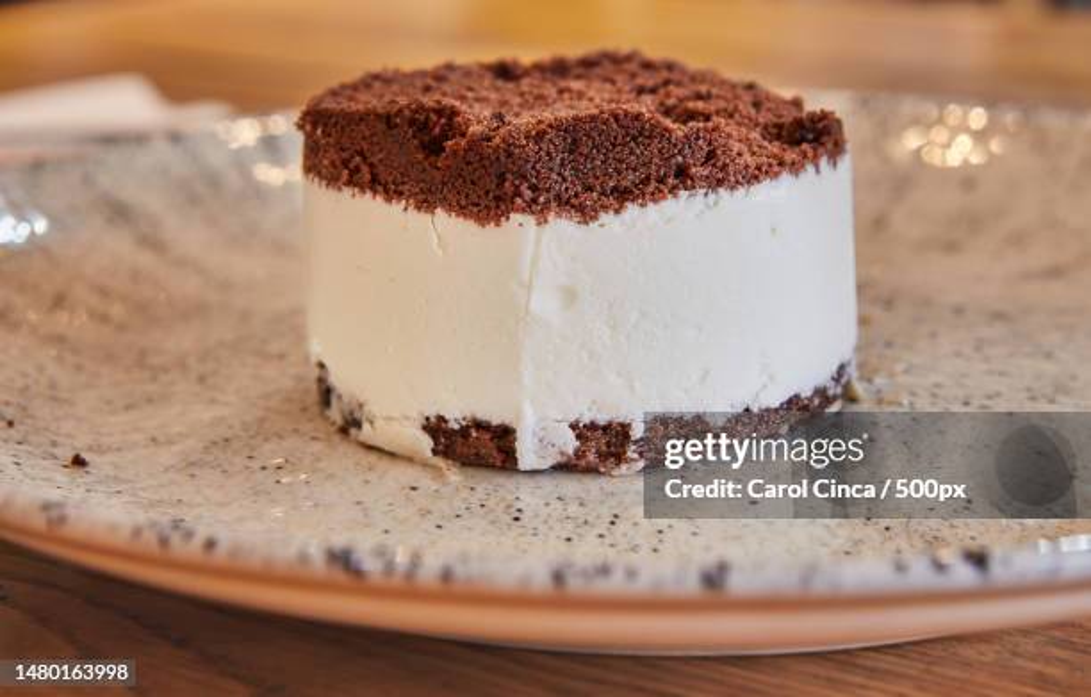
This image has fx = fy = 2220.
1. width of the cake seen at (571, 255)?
3.0 inches
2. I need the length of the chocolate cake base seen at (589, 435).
2.8 inches
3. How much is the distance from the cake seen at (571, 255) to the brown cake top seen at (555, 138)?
0.7 inches
